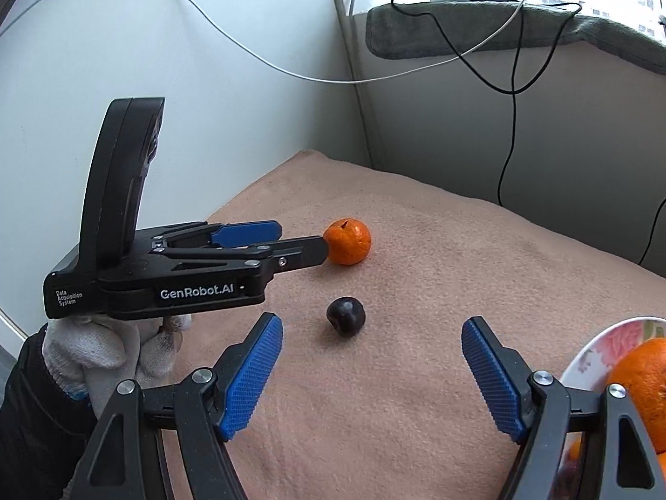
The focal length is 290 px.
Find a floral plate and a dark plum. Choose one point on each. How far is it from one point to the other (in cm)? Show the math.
Floral plate: at (596, 355), depth: about 12.1 cm
Dark plum: at (346, 316), depth: about 18.8 cm
Offset in the image plane: about 15.1 cm
Depth offset = 18.8 - 12.1 = 6.7 cm
Total distance = sqrt(offset in the image plane^2 + depth offset^2) = sqrt(15.1^2 + 6.7^2) = 16.5 cm
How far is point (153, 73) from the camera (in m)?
0.197
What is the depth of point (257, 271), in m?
0.123
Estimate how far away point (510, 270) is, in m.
0.207
